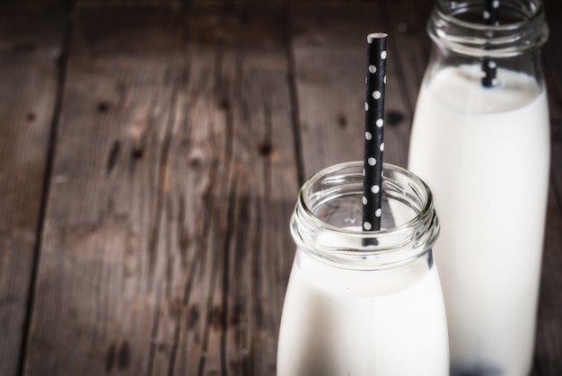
Q1. 3 centimetres of clearance, enough for the milk bottle mouth at 343,218?
A1. No

Q2. How far into the scene is the black paper straw at 373,133, counting from the camera? Give it in cm. Roughly is fine. Don't use digits.
A2. Forty-eight centimetres

Q3. Give me the direct distance from the milk bottle mouth at 343,218 to the black paper straw at 373,133. Give it in cm. Roughly is fine. Don't use digits.
A3. Six centimetres

Q4. Depth of the milk bottle mouth at 343,218 from the viewer? Give it in cm. Roughly is fine. Don't use digits.
A4. Fifty-three centimetres

